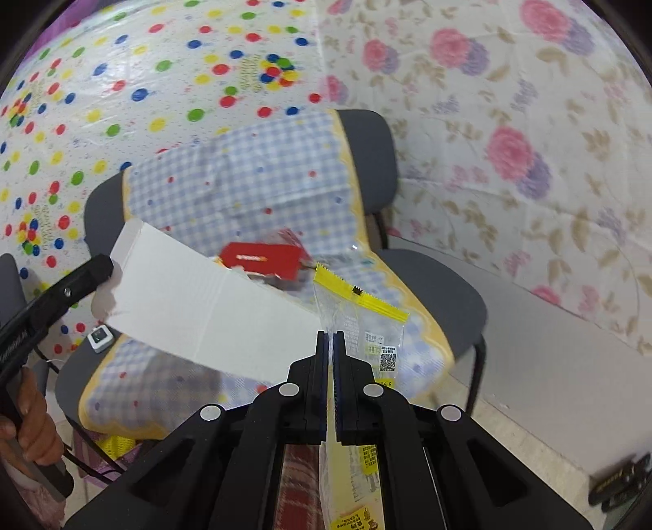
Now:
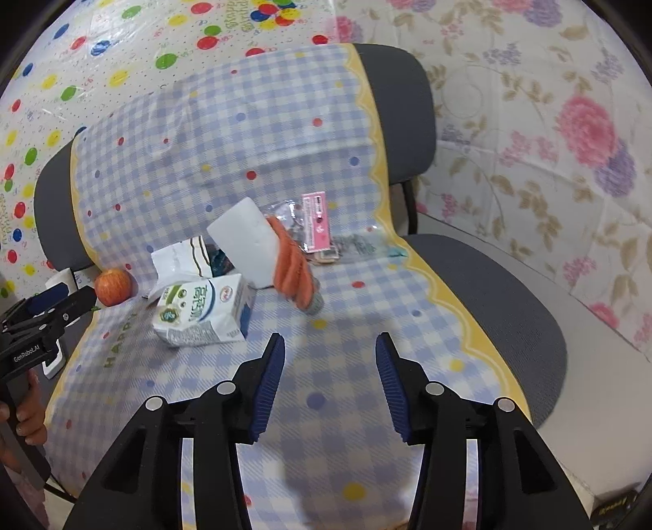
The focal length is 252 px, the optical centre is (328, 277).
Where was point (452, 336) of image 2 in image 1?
[396, 301]
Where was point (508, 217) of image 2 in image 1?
[458, 231]
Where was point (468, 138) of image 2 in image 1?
[424, 175]
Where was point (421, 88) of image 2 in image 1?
[385, 142]
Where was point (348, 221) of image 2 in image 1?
[336, 243]
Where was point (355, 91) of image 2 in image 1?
[338, 149]
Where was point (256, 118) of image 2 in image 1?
[271, 170]
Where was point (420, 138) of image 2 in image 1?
[385, 180]
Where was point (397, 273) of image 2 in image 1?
[366, 272]
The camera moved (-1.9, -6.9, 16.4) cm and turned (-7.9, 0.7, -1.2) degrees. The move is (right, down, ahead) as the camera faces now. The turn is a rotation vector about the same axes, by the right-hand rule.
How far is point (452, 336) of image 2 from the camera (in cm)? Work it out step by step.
In image 1: (396, 301)
Lens distortion: too large to triangulate
Depth ≈ 21.2 cm
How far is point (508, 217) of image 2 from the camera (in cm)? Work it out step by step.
In image 1: (458, 231)
Lens distortion: too large to triangulate
Depth ≈ 36.8 cm
